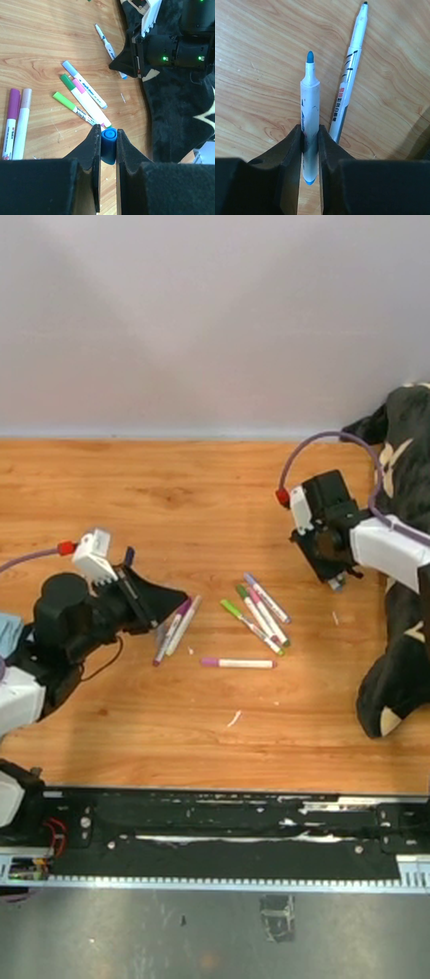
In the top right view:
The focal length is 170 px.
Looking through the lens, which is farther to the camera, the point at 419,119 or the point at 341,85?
the point at 419,119

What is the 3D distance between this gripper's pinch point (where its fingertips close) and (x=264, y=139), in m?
0.041

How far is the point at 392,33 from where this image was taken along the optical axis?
13.7 cm

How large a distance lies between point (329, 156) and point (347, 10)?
10.3cm

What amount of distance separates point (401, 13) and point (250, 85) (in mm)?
127

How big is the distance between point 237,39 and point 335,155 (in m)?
0.101

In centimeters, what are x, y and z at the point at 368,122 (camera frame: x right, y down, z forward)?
(4.3, 1.4, 16.6)

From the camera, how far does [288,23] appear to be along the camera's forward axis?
12.0cm

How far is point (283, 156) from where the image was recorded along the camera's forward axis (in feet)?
0.269

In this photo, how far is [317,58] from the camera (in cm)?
13.3

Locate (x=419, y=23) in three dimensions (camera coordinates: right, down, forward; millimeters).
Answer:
(77, -66, 139)

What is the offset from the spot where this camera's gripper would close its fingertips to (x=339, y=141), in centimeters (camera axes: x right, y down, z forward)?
(2.7, 1.3, 1.9)

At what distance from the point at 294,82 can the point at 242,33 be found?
1.93 inches

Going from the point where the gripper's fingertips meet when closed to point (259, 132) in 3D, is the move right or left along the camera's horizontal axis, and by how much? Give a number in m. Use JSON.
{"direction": "left", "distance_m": 0.043}

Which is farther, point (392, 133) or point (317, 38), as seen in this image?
point (392, 133)

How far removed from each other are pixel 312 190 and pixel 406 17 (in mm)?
183

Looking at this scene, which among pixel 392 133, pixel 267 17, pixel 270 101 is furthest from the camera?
pixel 392 133

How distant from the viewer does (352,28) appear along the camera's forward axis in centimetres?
13.0

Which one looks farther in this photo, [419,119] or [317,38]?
[419,119]

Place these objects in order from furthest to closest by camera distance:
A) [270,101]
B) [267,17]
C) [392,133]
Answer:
[392,133]
[270,101]
[267,17]

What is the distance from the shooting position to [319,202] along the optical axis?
0.195 meters

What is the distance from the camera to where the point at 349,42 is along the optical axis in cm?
13.3

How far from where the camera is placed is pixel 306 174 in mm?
145

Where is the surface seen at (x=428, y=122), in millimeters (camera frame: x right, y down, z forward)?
(110, 16, 181)

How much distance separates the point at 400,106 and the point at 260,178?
0.497 feet

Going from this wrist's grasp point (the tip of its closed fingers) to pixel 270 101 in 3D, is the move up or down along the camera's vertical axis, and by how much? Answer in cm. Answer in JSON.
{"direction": "up", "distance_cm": 2.3}

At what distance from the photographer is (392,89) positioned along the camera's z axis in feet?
0.516
